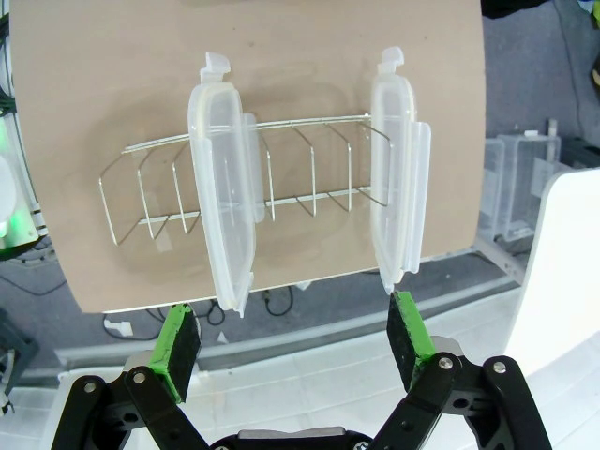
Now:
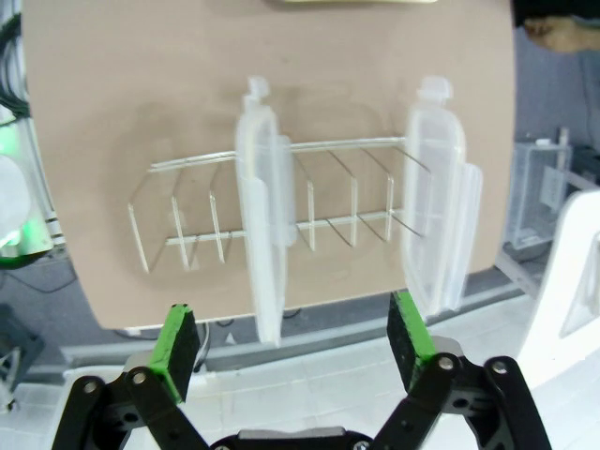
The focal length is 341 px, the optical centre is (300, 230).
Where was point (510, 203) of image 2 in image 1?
[499, 195]
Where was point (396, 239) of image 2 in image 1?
[366, 215]
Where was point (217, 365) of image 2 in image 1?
[209, 364]
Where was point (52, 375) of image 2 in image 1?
[46, 378]
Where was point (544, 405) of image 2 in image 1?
[540, 397]
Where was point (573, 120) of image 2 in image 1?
[562, 113]
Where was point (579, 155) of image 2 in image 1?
[569, 146]
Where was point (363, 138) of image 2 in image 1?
[328, 116]
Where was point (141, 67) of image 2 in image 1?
[115, 55]
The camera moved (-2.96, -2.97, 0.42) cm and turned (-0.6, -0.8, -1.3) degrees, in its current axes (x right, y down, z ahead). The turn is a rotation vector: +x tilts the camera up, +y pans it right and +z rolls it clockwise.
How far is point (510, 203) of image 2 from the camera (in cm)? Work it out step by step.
In image 1: (499, 195)
Lens distortion: too large to triangulate
Depth by eye ≈ 138.7 cm
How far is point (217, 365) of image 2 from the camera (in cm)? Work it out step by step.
In image 1: (209, 364)
Lens distortion: too large to triangulate
Depth by eye ≈ 156.0 cm
